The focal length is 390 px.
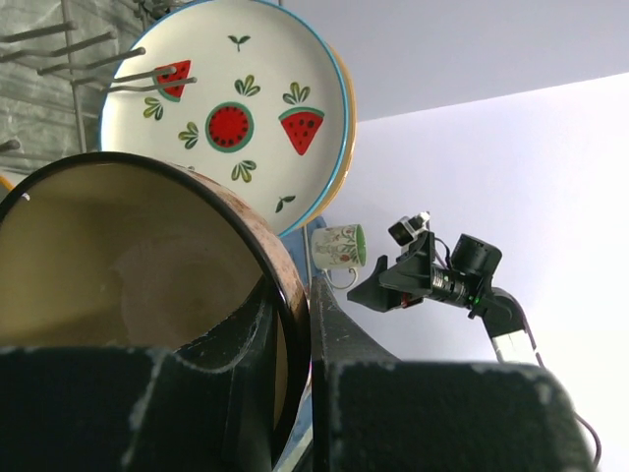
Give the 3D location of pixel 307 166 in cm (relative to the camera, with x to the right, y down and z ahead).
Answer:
(-0.5, -5.5, 29.5)

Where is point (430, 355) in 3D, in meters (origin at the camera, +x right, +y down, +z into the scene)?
(0.300, 0.298, 0.976)

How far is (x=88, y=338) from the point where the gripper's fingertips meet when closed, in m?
0.10

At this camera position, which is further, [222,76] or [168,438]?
[222,76]

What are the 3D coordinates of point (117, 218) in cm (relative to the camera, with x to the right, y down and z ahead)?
(-8.3, -0.8, 16.2)

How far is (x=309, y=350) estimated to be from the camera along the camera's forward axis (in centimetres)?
12.2

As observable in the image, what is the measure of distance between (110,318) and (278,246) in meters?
0.10

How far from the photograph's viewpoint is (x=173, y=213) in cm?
16.2

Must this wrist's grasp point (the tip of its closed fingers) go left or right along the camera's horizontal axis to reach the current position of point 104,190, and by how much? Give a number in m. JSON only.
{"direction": "left", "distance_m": 0.074}

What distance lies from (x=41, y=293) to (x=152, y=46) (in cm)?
24.2

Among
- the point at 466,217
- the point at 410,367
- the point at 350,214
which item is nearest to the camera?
the point at 410,367

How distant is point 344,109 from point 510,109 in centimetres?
79.8

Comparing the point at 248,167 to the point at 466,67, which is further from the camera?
the point at 466,67

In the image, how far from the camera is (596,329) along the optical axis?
86.4 cm

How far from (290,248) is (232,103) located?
48.1 cm

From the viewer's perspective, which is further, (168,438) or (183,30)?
(183,30)

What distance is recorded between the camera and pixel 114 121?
32.0cm

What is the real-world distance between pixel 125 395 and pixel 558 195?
1.03 meters

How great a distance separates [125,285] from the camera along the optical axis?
0.18 metres

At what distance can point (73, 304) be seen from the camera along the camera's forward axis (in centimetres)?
16.8

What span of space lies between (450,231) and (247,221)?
91.1 cm

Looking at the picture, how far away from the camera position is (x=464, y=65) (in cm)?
74.0

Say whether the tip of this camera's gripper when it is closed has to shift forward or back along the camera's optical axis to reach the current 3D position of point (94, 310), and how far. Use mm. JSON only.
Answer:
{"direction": "forward", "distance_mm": 26}

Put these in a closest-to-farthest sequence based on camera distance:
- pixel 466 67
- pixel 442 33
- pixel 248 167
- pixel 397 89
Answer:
pixel 248 167 → pixel 442 33 → pixel 466 67 → pixel 397 89

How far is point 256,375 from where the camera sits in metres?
0.08

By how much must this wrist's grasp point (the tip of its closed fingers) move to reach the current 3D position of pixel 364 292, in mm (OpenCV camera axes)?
(90, 71, 485)

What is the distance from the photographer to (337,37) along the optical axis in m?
0.60
